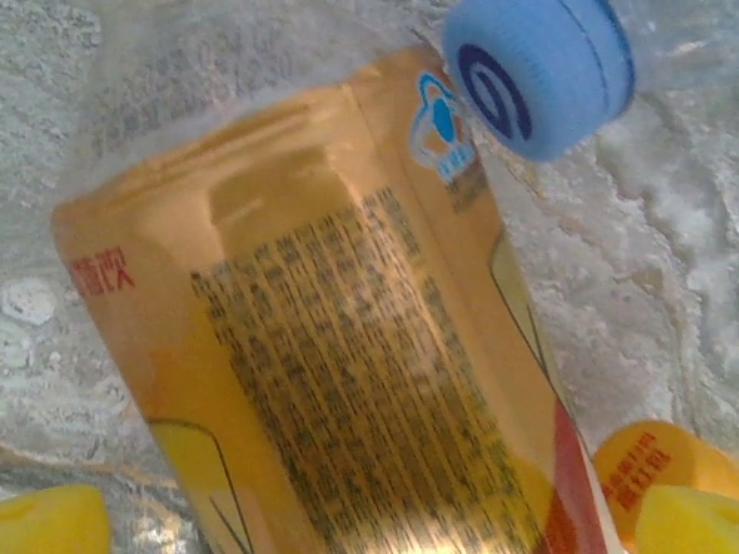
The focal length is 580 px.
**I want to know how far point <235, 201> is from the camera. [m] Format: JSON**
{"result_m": 0.067}

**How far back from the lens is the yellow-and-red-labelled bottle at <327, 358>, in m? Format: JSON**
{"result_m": 0.072}

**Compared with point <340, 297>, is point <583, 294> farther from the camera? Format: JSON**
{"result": true}

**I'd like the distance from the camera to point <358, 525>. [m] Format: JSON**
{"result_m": 0.078}

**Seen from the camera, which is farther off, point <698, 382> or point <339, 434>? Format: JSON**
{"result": "point <698, 382>"}

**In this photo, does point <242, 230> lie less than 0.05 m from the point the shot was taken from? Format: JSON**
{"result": false}

